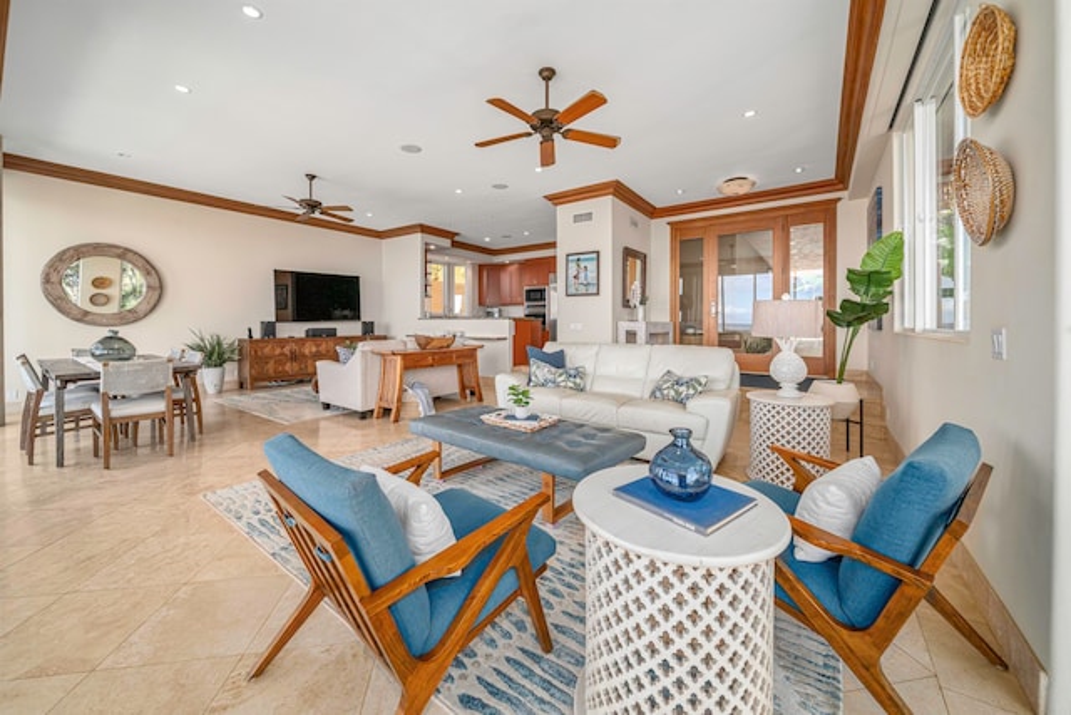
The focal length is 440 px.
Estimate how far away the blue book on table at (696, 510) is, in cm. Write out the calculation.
Opposite edges: (613, 490), (756, 502)
True span ≈ 39.7 cm
Span in the image = √((756 − 613)² + (502 − 490)²) = 144 px
Depth = focal length × true span ÷ span in the image = 440 × 39.7 ÷ 144 = 121.3 cm
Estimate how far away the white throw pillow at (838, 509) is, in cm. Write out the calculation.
Opposite edges: (868, 455), (811, 563)
True span ≈ 35.7 cm
Span in the image = √((868 − 811)² + (563 − 455)²) = 122 px
Depth = focal length × true span ÷ span in the image = 440 × 35.7 ÷ 122 = 128.8 cm
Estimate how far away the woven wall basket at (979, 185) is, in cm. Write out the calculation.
Opposite edges: (977, 140), (977, 245)
True span ≈ 37.9 cm
Span in the image = 245 − 140 = 105 px
Depth = focal length × true span ÷ span in the image = 440 × 37.9 ÷ 105 = 158.8 cm
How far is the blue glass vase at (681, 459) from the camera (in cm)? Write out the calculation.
Opposite edges: (681, 427), (681, 500)
True span ≈ 20.8 cm
Span in the image = 500 − 427 = 73 px
Depth = focal length × true span ÷ span in the image = 440 × 20.8 ÷ 73 = 125.4 cm
